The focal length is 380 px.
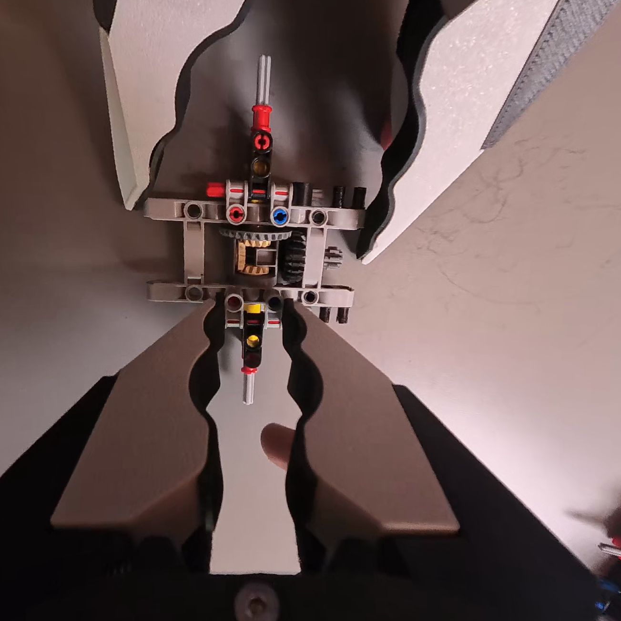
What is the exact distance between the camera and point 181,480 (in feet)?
0.21

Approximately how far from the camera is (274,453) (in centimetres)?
17.0

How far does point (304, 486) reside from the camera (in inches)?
2.83

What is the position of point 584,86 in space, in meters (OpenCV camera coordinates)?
(0.111, -0.092, 0.186)

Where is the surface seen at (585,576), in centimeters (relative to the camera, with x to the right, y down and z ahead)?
(17.1, 17.0, 25.8)

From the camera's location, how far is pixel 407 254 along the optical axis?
187mm

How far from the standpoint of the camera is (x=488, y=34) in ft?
0.33

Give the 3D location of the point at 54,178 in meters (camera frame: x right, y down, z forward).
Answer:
(-0.104, -0.053, 0.146)

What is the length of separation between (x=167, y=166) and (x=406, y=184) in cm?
9.3

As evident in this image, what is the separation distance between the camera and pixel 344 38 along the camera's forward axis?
0.527 ft

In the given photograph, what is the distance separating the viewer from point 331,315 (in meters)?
0.18

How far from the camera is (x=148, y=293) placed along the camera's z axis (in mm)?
151

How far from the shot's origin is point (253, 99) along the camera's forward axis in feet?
0.52

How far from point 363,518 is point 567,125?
7.69 inches
